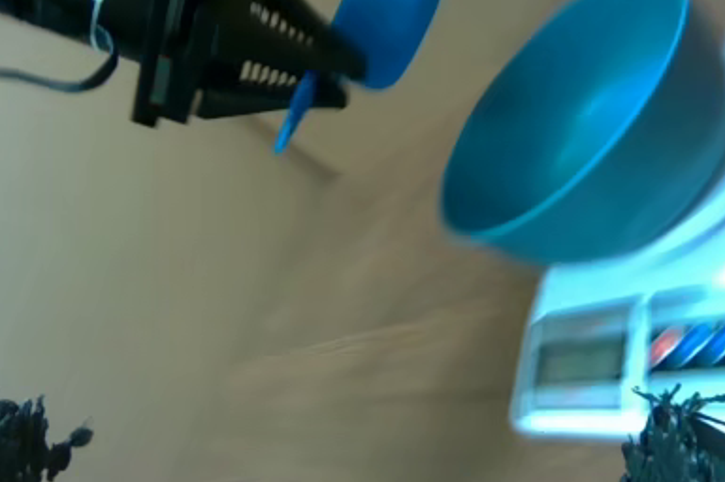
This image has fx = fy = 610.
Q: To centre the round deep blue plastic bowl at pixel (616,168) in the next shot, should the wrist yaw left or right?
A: Right.
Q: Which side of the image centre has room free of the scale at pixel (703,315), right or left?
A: Left.
